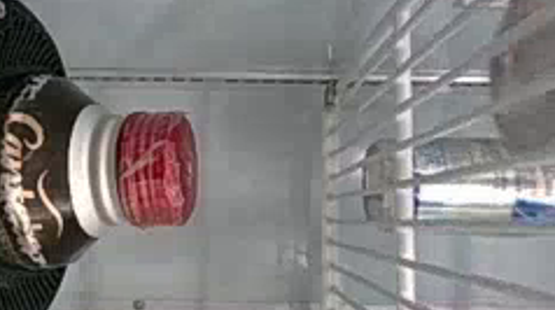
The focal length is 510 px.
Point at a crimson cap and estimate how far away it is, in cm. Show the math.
Pixel: (157, 171)
Edge pixels: (157, 113), (157, 224)
Size in the image = 224 - 113 = 111 px
Physical size: about 3.4 cm
Depth = focal length * physical size / size in the image = 510 * 3.4 / 111 = 15.6 cm
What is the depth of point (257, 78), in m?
0.40
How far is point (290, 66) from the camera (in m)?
0.37
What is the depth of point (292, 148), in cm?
41.6
